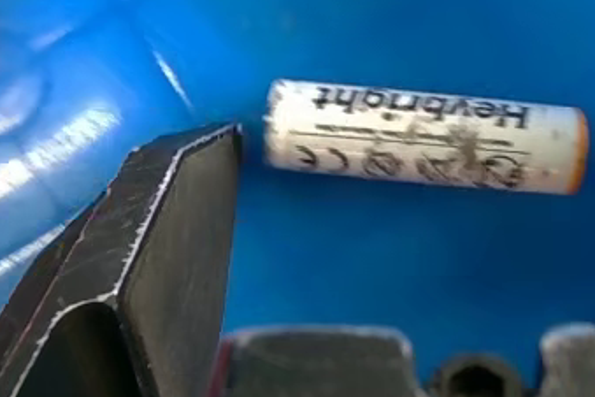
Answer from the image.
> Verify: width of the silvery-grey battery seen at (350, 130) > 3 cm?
No
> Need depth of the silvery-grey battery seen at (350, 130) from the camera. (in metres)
0.101 m
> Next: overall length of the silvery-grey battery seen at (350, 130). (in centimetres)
4.7 cm
